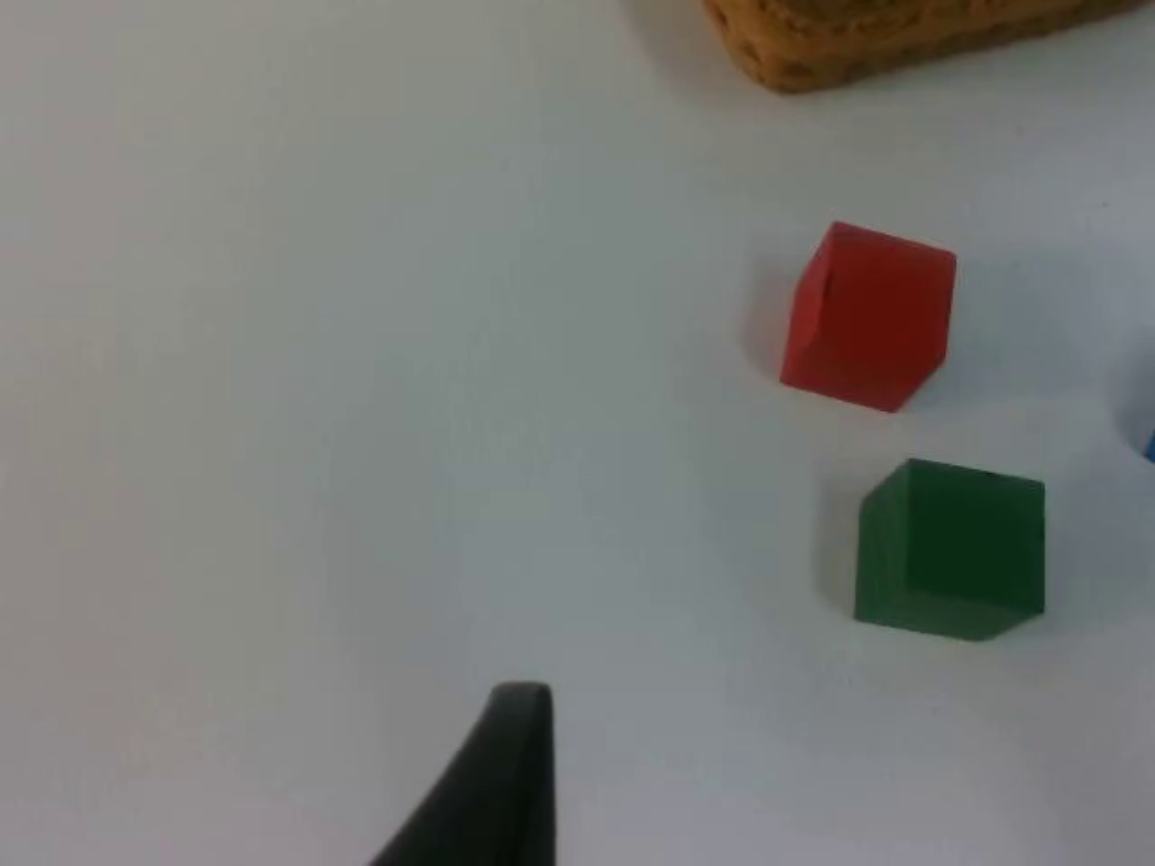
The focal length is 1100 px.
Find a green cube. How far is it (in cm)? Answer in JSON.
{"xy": [951, 536], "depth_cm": 38.3}
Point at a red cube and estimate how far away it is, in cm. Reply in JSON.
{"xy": [872, 298], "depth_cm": 41.2}
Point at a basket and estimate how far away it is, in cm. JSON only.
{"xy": [796, 46], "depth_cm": 43.5}
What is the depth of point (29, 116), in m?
0.451
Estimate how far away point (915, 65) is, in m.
0.518
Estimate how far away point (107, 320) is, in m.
0.423
